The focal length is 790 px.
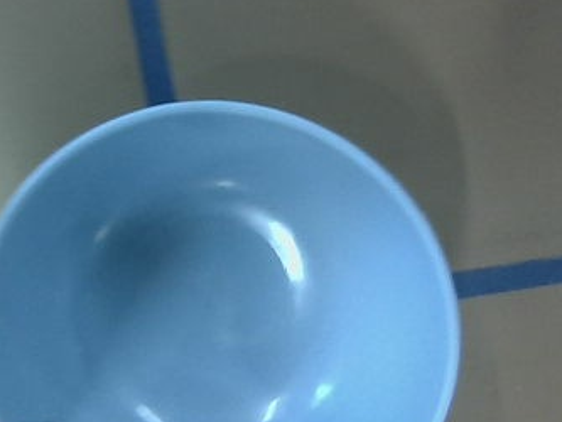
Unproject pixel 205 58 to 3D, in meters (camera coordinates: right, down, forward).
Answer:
(-0.024, -0.048, 0.247)

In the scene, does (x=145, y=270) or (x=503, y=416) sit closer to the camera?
(x=145, y=270)

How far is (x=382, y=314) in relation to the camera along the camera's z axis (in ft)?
0.791

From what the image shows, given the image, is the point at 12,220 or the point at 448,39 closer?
the point at 12,220

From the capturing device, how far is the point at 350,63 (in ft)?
0.823

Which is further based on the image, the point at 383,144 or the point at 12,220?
the point at 383,144

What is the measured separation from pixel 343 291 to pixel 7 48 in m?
0.131

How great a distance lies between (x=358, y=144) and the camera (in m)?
0.257

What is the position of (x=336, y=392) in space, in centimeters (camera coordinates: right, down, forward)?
(1.7, 5.7, 25.4)

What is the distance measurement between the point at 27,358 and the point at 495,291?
153 mm

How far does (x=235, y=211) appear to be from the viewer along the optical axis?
0.834 feet

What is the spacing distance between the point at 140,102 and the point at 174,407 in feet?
0.335

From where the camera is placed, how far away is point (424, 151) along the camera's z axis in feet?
0.850

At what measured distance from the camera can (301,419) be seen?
0.853 ft

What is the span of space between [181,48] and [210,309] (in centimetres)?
8.6

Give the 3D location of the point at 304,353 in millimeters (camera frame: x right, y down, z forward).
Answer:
(8, 47, 263)

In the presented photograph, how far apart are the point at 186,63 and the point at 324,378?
4.36 inches

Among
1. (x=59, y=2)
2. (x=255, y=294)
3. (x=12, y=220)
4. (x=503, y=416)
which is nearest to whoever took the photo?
(x=12, y=220)

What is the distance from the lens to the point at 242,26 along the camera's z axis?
0.806 ft

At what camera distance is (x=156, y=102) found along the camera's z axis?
0.819 ft

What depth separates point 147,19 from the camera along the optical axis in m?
0.243

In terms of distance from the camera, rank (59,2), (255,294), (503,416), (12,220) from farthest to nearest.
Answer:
(503,416) → (255,294) → (59,2) → (12,220)

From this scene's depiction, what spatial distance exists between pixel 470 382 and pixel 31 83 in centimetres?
17.7
